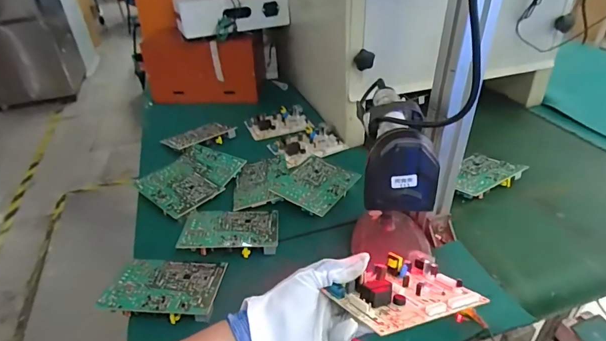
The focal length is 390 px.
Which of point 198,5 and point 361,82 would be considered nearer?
point 361,82

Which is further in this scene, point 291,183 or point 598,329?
point 291,183

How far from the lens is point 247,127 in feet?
2.805

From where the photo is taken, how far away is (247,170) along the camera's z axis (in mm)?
703

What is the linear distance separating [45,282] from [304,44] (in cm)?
129.7

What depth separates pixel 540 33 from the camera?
0.771 metres

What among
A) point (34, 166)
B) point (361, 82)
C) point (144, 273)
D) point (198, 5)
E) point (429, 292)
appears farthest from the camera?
point (34, 166)

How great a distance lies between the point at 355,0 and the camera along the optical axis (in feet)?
2.091

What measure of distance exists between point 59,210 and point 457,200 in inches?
72.21

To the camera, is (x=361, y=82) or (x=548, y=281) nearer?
(x=548, y=281)

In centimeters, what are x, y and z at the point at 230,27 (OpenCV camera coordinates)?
(-16.9, -33.1, 88.8)

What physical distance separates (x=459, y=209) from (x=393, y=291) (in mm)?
303

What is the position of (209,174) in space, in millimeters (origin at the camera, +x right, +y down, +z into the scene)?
(-169, 8, 688)

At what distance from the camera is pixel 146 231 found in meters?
0.593

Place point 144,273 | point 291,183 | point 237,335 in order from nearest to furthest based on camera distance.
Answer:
point 237,335, point 144,273, point 291,183

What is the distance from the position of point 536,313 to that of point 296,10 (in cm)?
78.5

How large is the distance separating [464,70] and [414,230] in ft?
0.753

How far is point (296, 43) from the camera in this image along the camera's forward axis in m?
0.982

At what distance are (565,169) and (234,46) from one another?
28.45 inches

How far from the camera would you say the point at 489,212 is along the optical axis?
0.615 meters

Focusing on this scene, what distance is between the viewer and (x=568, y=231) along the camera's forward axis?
1.892ft

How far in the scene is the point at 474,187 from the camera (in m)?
0.623

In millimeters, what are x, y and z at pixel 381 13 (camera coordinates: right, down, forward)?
(132, -265, 658)
